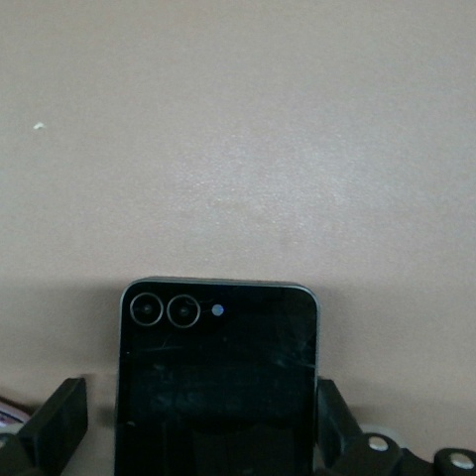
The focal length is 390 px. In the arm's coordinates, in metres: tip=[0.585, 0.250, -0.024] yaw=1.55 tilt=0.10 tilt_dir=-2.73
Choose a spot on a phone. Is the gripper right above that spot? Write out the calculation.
Phone: at (217, 372)
Spot straight below the gripper: (200, 387)
Error right in the image ≈ 0.010 m
Error up in the image ≈ 0.016 m
Image right, in the arm's axes = (cos(yaw), sin(yaw)) = (cos(1.55), sin(1.55)) = (0.021, 1.000)
Image up, in the arm's axes = (-sin(yaw), cos(yaw)) = (-1.000, 0.021)
Move = error right × image right + error up × image up = 0.010 × (0.021, 1.000) + 0.016 × (-1.000, 0.021) = (-0.016, 0.010) m
Target = tip + move = (0.585, 0.250) + (-0.016, 0.010) = (0.569, 0.260) m
Distance to move = √((-0.016)² + 0.010²) = 0.019 m
Lined up (within 0.02 m)? 0.019 < 0.02, so yes
